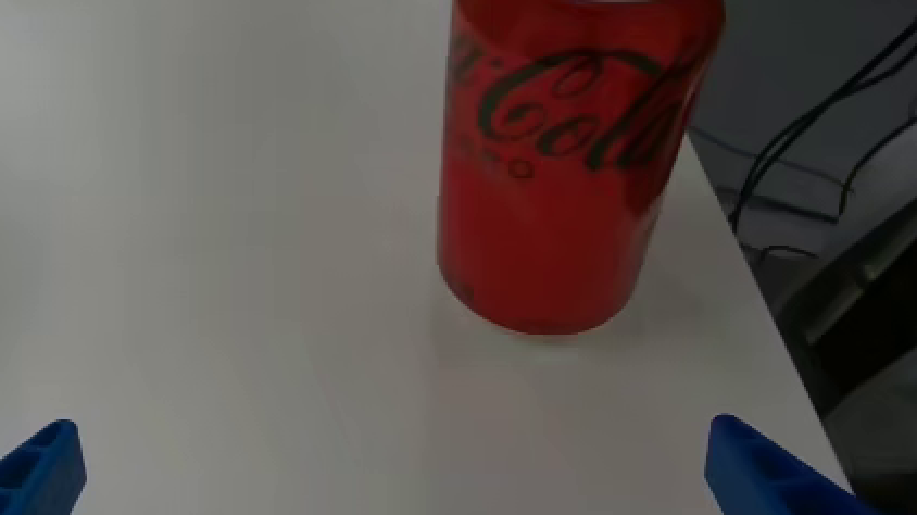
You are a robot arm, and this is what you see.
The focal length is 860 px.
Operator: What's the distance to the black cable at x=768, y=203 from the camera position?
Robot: The camera is 141.3 cm from the black cable at x=768, y=203.
